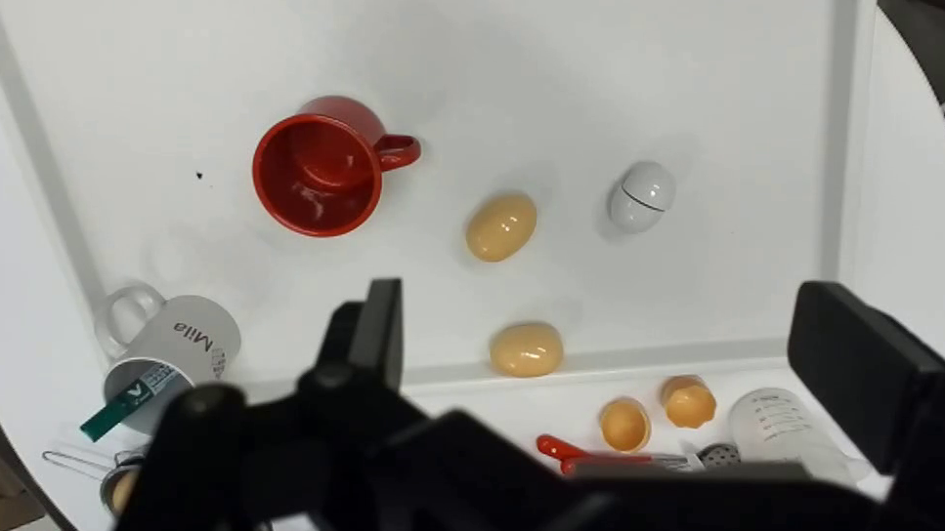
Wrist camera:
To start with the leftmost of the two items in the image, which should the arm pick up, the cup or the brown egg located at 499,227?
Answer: the cup
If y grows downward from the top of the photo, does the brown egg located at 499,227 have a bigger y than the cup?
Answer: no
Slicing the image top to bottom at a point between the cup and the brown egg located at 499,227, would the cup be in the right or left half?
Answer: left
